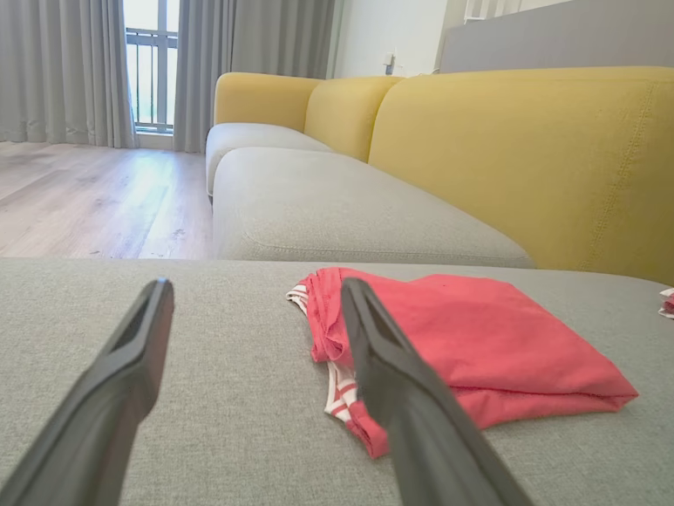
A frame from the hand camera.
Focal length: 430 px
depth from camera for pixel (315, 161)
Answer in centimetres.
Somewhere near 131 centimetres.
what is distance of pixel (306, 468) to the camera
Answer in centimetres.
Pixel (306, 468) sits about 23 centimetres away.
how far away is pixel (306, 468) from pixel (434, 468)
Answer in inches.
7 inches
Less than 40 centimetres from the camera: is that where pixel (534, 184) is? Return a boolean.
false
